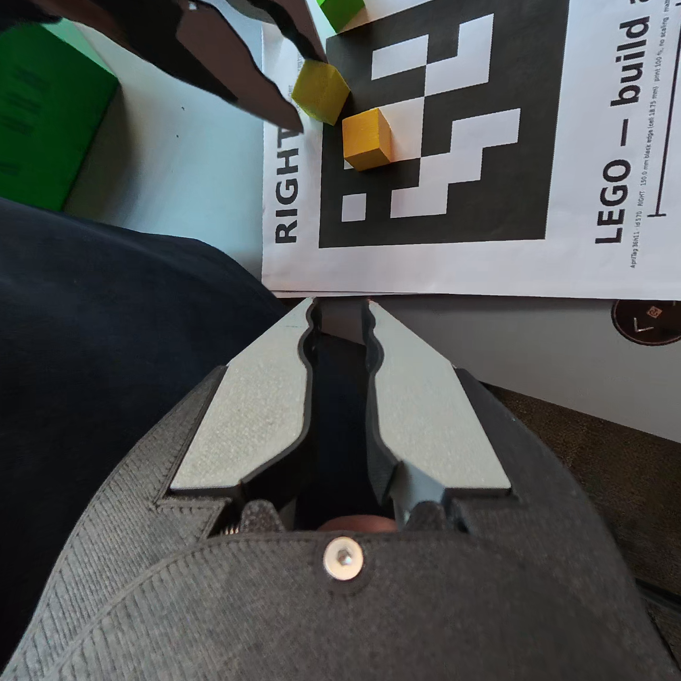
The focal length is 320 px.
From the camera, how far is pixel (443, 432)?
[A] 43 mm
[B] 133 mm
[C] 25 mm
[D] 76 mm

D

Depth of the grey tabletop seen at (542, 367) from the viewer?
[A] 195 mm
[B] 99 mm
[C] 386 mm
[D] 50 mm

A

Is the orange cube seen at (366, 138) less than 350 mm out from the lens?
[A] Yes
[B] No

A

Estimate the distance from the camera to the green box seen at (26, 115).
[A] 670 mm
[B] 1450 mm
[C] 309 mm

C

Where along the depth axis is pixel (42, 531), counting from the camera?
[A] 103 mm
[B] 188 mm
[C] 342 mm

A

